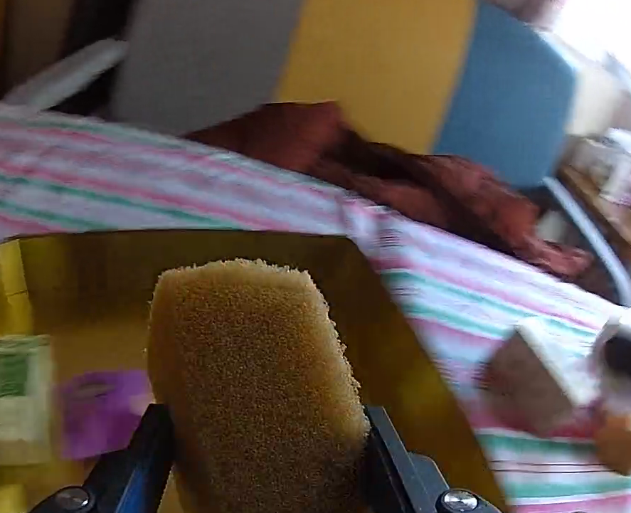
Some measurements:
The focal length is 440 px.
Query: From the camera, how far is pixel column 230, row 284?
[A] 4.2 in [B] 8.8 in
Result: A
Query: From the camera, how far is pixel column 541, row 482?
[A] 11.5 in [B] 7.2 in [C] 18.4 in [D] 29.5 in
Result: A
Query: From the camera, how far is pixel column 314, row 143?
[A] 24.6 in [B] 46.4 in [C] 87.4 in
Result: A
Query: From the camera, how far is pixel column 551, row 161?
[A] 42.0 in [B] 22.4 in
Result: A
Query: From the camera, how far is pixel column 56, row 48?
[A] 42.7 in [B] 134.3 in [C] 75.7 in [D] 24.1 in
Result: A
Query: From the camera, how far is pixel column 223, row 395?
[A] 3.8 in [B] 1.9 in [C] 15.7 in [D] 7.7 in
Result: A
